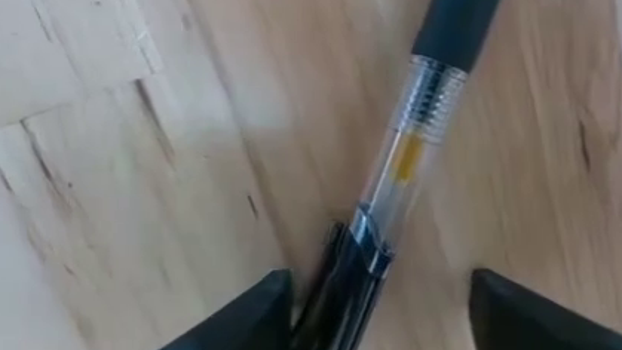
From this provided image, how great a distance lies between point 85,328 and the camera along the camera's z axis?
9.9cm

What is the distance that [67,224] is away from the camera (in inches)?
3.70

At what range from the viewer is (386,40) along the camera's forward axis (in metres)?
0.079

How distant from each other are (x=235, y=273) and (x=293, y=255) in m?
0.012

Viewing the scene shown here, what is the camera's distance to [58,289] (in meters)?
0.098

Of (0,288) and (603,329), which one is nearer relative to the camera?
(603,329)

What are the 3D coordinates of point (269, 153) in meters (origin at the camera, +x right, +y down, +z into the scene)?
(-0.007, -0.004, 0.085)

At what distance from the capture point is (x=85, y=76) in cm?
8.5

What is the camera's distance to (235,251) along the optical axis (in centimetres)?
9.0

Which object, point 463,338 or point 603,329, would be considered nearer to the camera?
point 603,329

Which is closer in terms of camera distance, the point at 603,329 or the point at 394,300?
the point at 603,329

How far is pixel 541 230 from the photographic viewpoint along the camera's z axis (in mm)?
86

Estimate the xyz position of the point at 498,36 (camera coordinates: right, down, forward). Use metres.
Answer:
(0.030, -0.022, 0.078)

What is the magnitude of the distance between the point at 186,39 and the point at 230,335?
48 mm

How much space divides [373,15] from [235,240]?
0.046m

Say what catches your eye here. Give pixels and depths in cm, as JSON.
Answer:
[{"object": "table", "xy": [48, 100], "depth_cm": 8.9}]

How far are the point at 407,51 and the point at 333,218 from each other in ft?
0.103

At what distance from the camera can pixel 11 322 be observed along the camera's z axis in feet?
0.330
